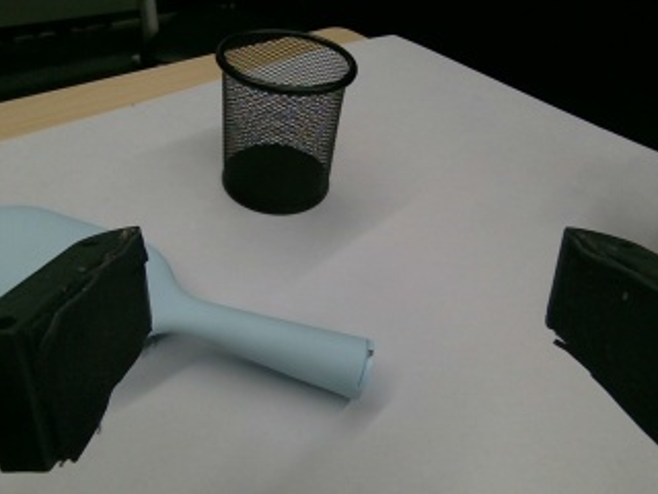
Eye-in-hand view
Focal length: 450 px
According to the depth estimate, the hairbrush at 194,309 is 22cm from the camera.
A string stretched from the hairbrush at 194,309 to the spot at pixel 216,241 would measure 8cm.
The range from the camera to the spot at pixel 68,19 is 157cm.
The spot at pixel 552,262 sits 33cm from the camera.
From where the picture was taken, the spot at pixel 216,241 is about 30cm away.
